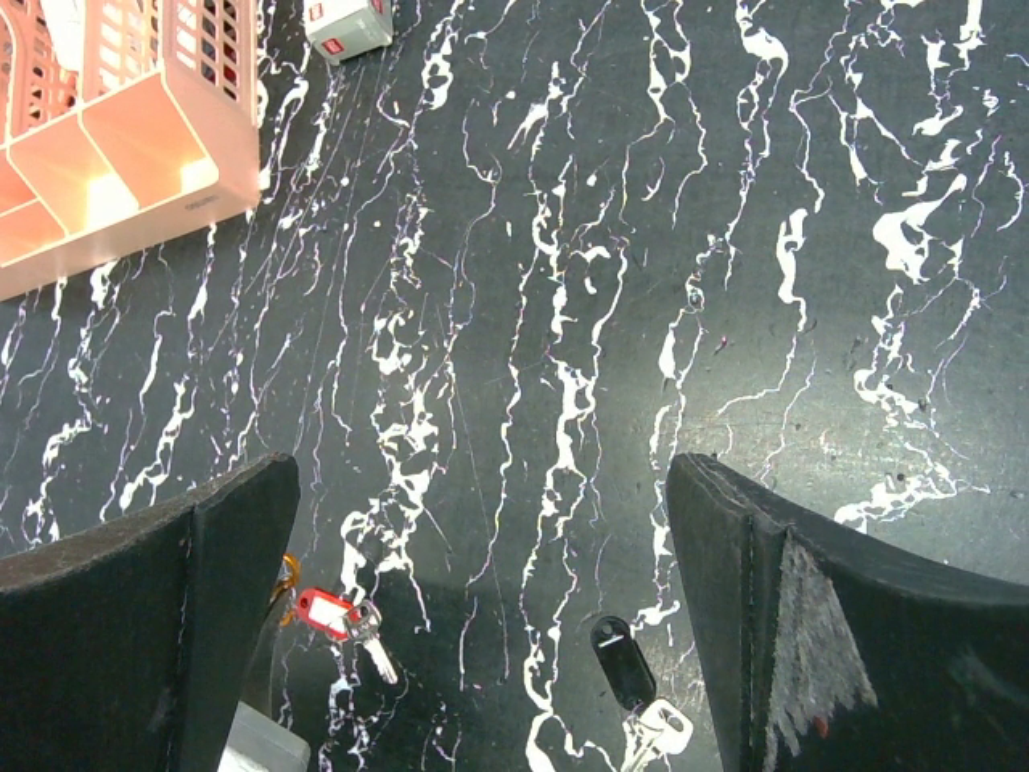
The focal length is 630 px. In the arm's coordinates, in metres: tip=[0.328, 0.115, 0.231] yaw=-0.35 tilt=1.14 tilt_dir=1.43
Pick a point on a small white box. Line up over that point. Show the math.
Small white box: pixel (341, 28)
Spot straight below the gripper: (653, 500)
Gap right in the image ≈ -0.196 m
Gap up in the image ≈ 0.337 m
Image right, in the arm's axes = (cos(yaw), sin(yaw)) = (cos(-0.35), sin(-0.35)) = (0.939, -0.343)
Image up, in the arm's axes = (-sin(yaw), cos(yaw)) = (0.343, 0.939)
Move = gap right · image right + gap up · image up = -0.196 · (0.939, -0.343) + 0.337 · (0.343, 0.939) = (-0.068, 0.384) m
Goal = tip + move = (0.328, 0.115) + (-0.068, 0.384) = (0.260, 0.499) m
Length of the move = √((-0.068)² + 0.384²) = 0.390 m
Lined up already (within 0.02 m)? 0.390 ≥ 0.02, so no
